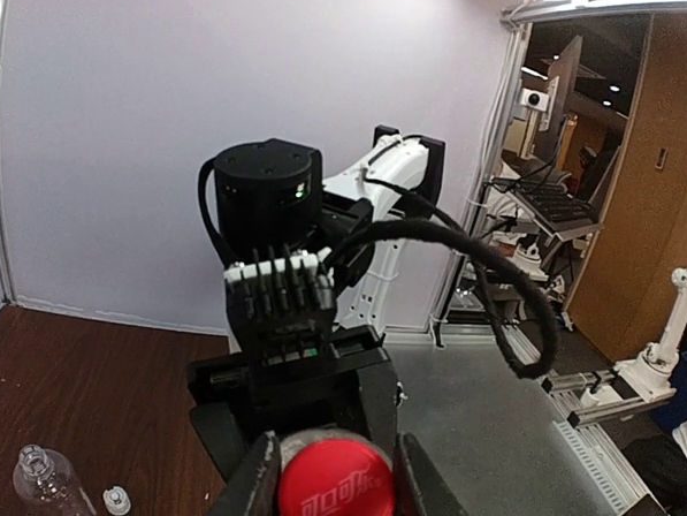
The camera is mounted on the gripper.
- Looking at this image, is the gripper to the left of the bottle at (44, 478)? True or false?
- False.
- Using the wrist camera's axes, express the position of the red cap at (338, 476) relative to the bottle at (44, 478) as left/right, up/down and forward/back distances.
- Right by 268 mm, up by 163 mm, back by 173 mm.
